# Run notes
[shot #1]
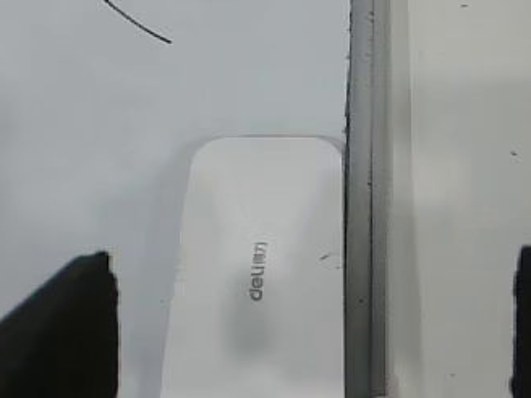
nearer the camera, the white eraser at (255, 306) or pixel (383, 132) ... white eraser at (255, 306)
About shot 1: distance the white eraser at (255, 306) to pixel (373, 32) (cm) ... 16.9
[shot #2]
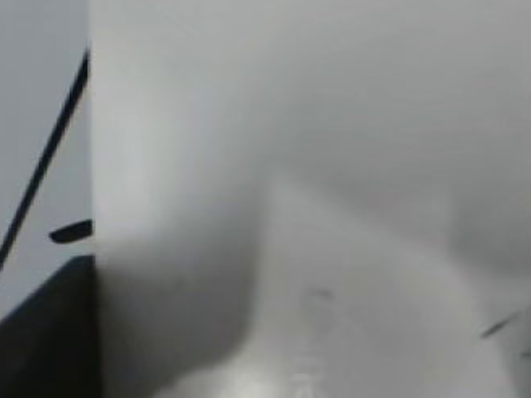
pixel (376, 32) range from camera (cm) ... 9.4
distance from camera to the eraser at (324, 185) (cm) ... 9.9
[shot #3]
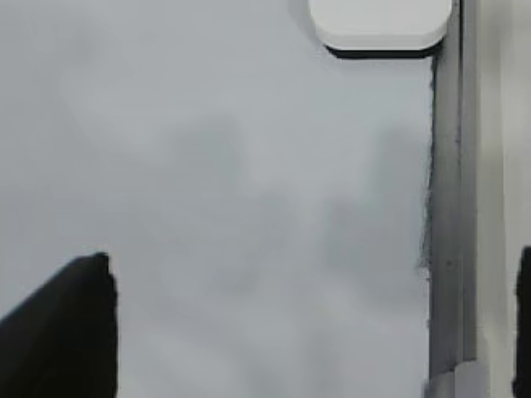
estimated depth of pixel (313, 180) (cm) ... 32.1
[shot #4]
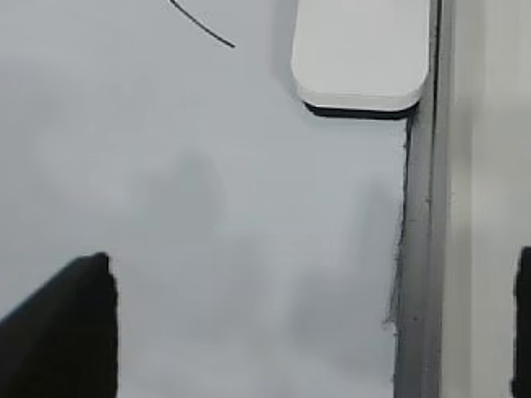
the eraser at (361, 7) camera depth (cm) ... 35.4
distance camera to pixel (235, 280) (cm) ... 32.0
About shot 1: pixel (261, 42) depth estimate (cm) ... 38.0
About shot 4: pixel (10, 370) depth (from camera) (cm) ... 8.8
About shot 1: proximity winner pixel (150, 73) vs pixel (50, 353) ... pixel (50, 353)
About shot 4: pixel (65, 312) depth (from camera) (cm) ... 10.1
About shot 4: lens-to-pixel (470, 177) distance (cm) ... 34.4
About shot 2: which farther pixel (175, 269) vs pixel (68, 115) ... pixel (68, 115)
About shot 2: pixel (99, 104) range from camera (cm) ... 10.1
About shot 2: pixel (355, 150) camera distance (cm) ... 9.7
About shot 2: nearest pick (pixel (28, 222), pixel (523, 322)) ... pixel (523, 322)
